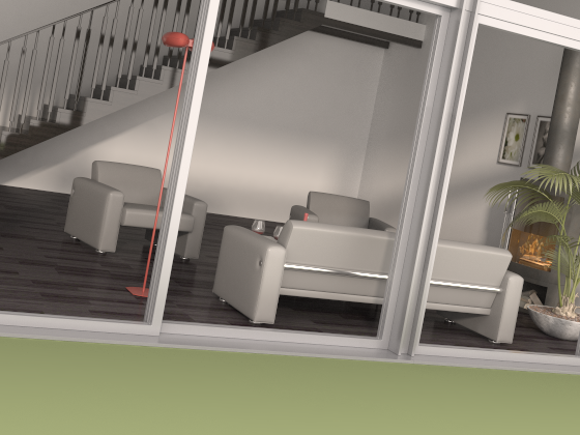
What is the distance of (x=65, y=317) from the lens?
16.4 ft

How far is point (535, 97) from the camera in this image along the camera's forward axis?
32.5 ft

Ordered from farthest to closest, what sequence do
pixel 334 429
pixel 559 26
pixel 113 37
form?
pixel 113 37
pixel 559 26
pixel 334 429

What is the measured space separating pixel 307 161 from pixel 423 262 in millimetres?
7124

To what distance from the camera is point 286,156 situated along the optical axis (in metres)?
12.7

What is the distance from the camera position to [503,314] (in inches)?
266

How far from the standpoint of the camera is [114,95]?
1062 cm

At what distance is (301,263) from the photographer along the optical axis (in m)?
6.10

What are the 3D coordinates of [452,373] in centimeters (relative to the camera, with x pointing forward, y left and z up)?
(567, -99, -95)

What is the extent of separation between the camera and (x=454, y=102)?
18.8 ft

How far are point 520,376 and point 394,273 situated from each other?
41.3 inches

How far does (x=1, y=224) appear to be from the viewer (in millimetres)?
8235

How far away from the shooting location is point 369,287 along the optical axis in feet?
20.9

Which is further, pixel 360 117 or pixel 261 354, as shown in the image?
pixel 360 117

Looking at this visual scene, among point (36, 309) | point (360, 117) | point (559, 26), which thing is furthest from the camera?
point (360, 117)

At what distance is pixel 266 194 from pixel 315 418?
8499 millimetres

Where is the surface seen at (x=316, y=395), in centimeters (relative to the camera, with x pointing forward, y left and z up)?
(467, -13, -89)

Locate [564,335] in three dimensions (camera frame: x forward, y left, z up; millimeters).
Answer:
(7488, -2230, -949)

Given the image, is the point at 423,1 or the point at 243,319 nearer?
the point at 423,1

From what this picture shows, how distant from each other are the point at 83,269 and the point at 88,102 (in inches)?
163

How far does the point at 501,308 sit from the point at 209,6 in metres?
3.22

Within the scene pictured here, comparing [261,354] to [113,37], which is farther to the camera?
[113,37]

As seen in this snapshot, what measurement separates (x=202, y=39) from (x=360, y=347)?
2175 millimetres
